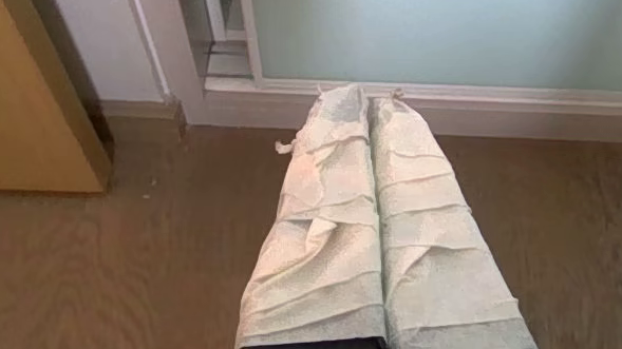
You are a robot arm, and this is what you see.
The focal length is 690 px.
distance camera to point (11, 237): 34.3 in
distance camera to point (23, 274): 33.3 in
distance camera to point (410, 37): 32.3 in
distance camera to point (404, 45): 32.8 in
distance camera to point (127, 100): 35.3 in
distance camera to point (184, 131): 37.4 in
